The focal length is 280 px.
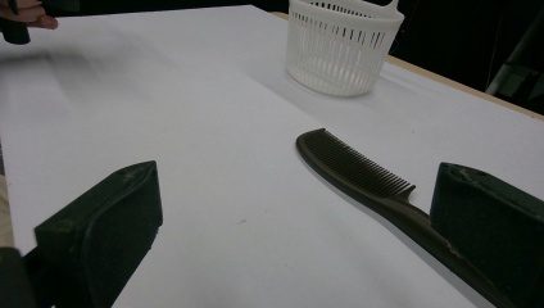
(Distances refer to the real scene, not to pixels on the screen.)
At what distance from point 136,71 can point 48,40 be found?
6.72 inches

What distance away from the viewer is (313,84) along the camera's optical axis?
34.6cm

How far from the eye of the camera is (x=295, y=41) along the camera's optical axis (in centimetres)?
34.5

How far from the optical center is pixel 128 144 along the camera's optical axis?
243mm

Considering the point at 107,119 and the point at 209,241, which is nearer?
the point at 209,241

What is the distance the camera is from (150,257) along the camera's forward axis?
165 millimetres

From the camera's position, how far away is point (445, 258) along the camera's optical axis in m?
0.174

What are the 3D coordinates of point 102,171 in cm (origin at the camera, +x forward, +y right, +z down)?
(21.5, -13.1, 1.4)

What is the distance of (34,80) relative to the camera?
0.313 metres

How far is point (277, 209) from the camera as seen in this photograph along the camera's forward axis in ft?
0.661

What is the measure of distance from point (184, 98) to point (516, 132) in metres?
0.381

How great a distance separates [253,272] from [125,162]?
0.139 m

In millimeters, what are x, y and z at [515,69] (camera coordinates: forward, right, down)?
(1277, 1123, -386)

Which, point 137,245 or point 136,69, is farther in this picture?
point 136,69

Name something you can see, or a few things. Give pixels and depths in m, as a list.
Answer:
- comb (358, 173): 0.232 m

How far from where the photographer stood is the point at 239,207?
0.658 ft

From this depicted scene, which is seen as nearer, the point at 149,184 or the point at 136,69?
the point at 149,184

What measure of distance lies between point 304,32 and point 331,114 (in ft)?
0.337
